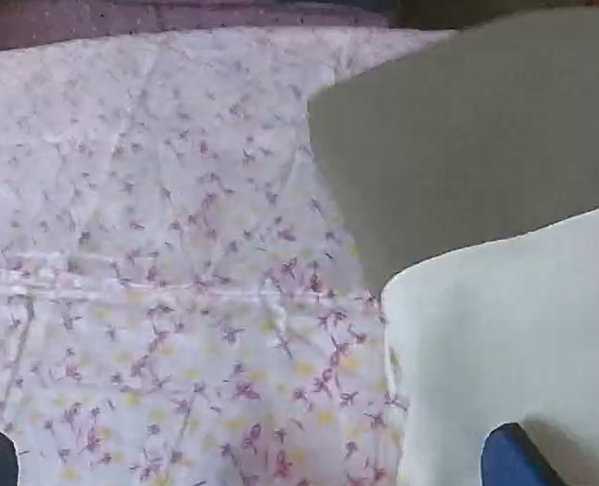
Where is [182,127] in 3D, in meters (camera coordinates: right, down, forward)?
(-0.051, -0.051, 0.244)

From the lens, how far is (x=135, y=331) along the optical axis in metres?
0.17

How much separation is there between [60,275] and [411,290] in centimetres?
12.7

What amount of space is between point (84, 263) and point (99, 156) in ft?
0.20

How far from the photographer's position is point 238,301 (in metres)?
0.18

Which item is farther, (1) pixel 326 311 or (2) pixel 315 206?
(2) pixel 315 206

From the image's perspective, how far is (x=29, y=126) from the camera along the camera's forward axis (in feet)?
0.85

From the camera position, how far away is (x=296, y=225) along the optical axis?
0.660ft

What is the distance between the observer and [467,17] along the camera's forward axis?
1.75 metres

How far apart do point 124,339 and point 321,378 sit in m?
0.06

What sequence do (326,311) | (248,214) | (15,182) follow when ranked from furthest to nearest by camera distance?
(15,182) > (248,214) > (326,311)

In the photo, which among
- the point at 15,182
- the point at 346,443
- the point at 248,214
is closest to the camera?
the point at 346,443

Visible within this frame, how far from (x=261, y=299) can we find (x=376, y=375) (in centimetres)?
4.5

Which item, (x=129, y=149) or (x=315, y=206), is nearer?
(x=315, y=206)

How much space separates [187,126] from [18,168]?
0.08m

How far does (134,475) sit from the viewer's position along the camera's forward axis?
144mm

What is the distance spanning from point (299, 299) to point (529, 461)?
0.330ft

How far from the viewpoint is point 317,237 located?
197 millimetres

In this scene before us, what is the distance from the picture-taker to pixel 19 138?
9.95 inches

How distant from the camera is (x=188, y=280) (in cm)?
18.8

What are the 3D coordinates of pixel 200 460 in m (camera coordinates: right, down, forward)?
(-0.027, 0.060, 0.147)

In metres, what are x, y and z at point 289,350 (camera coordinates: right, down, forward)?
(-0.003, 0.032, 0.169)

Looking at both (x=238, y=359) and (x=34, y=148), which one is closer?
(x=238, y=359)
